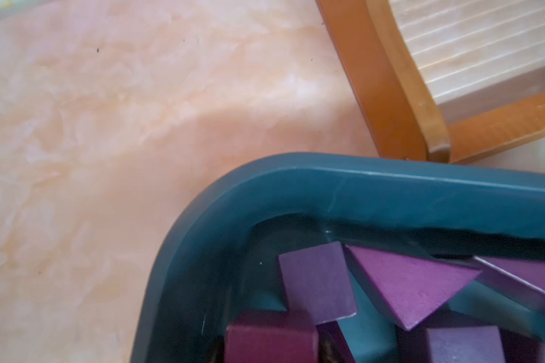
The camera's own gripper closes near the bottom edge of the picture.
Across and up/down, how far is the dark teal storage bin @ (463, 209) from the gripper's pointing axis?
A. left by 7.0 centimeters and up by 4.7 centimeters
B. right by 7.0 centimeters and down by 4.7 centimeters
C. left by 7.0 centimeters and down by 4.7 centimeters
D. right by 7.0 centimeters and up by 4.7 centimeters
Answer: D.
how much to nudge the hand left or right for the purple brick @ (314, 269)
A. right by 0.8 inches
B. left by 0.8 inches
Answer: A.
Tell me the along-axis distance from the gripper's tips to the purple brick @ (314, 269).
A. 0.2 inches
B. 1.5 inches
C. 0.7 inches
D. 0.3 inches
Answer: C.
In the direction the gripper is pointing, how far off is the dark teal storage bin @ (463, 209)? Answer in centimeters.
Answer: 1.5 centimeters.
